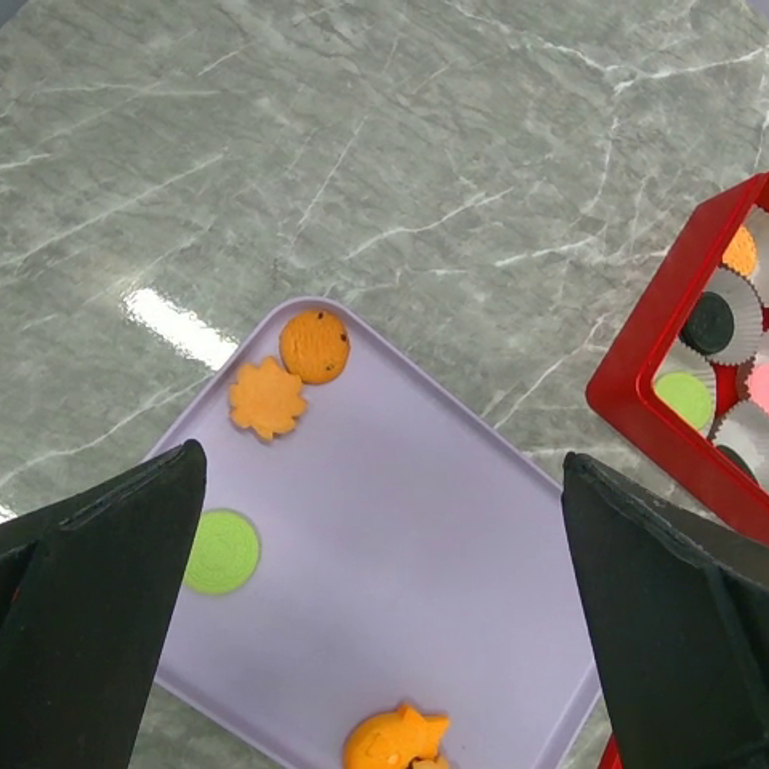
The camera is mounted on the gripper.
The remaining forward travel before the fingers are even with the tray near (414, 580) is 6.9 centimeters.
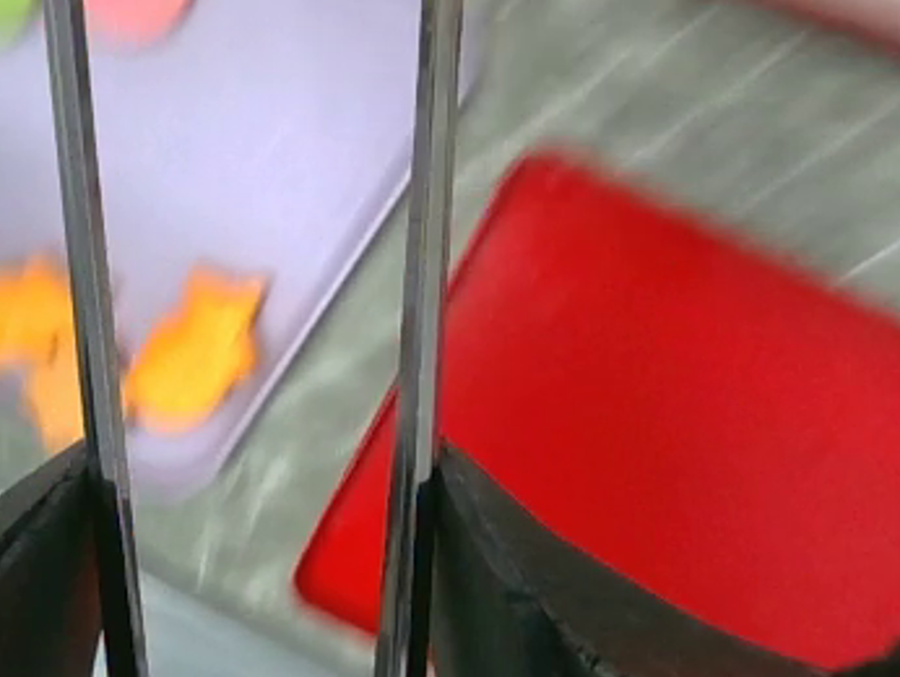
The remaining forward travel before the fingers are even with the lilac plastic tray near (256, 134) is 19.4 centimeters.
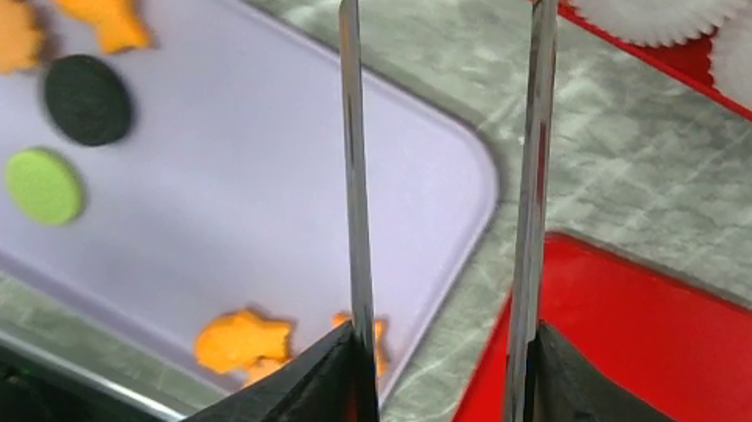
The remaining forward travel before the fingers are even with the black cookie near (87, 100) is 17.6 centimeters.
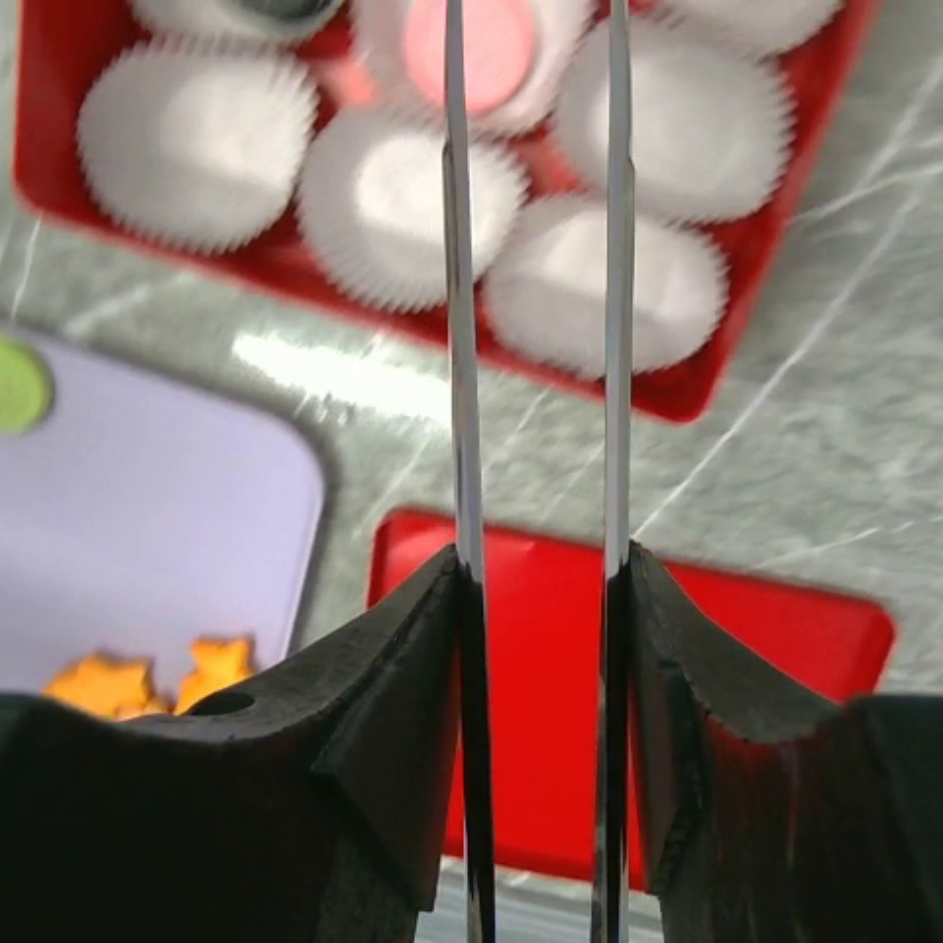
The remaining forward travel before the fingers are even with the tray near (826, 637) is 9.5 centimeters.
